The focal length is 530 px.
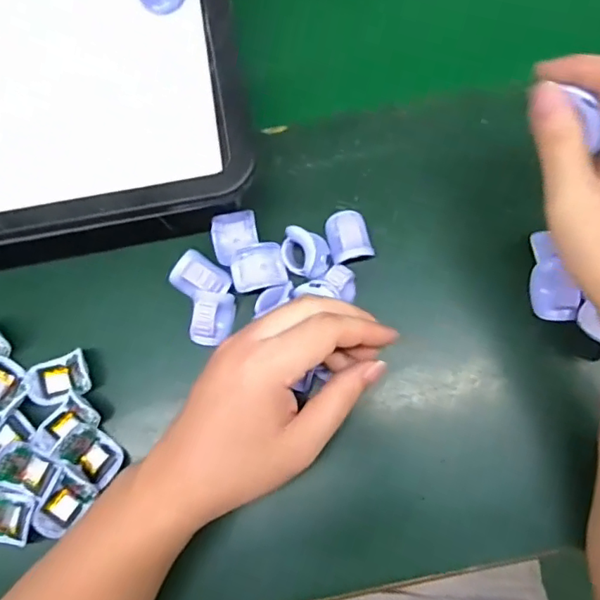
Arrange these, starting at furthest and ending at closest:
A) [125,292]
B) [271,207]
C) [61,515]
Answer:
[125,292] > [271,207] > [61,515]

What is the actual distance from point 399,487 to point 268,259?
0.23 m

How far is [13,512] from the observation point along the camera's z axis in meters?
0.36

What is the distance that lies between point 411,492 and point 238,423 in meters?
0.24

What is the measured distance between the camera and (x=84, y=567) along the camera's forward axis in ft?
0.97

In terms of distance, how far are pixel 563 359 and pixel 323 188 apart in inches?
9.21

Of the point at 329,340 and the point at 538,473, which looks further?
the point at 538,473

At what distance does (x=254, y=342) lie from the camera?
29.0 cm

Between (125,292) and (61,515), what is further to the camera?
(125,292)

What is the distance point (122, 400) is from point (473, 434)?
31.0cm

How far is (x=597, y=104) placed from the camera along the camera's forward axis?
266 millimetres

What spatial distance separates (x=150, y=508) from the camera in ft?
0.95

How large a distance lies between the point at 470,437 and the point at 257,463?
0.23 metres

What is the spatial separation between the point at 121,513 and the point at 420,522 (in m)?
0.26

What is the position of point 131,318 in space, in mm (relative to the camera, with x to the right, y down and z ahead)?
(-150, 15, 485)

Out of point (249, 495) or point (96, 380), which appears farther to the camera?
point (96, 380)

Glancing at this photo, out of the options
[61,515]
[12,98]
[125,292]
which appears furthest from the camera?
[12,98]

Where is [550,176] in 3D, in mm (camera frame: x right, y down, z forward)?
(133, -66, 275)

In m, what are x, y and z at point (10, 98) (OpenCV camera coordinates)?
(-0.292, -0.206, 0.547)

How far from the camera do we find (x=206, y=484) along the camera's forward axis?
0.930 ft

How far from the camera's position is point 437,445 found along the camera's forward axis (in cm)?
46.0

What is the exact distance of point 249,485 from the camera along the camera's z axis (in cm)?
29.2

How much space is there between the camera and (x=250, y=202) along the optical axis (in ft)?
1.34
